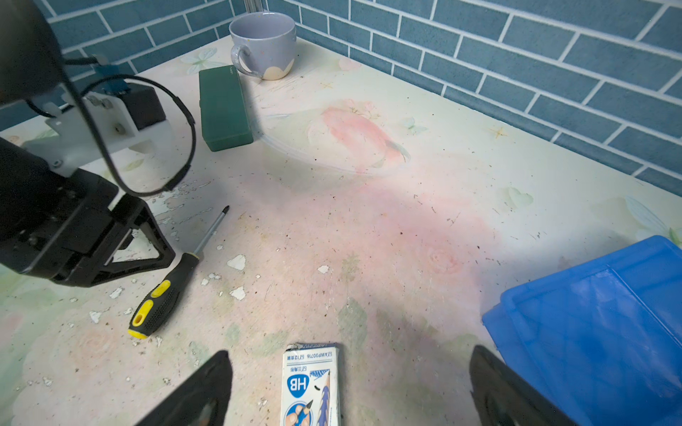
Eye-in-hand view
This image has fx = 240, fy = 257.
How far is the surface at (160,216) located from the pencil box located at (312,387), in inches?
~10.8 inches.

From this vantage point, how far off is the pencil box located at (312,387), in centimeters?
~20.6 centimeters.

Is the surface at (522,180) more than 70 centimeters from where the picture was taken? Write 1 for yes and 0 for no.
0

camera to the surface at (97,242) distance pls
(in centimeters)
~18.2 centimeters.

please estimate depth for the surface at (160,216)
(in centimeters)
~31.2 centimeters.

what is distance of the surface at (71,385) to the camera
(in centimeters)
~21.4 centimeters.

